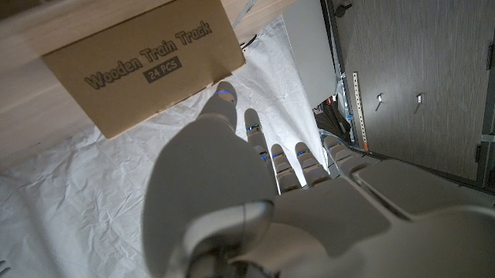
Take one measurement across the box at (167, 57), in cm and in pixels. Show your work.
Real size ≈ 14.0 cm
Endpoints: (74, 98), (232, 30)
Apparent size = √((232 − 74)² + (98 − 30)²) = 172 px
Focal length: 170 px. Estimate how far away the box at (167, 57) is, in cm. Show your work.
Distance = focal length × real size / apparent size = 170 × 14.0 / 172 = 13.8 cm
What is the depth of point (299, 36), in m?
1.500
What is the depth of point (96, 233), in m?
0.788
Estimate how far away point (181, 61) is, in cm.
15.2
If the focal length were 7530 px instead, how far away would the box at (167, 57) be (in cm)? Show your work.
Distance = focal length × real size / apparent size = 7530 × 14.0 / 172 = 612.9 cm
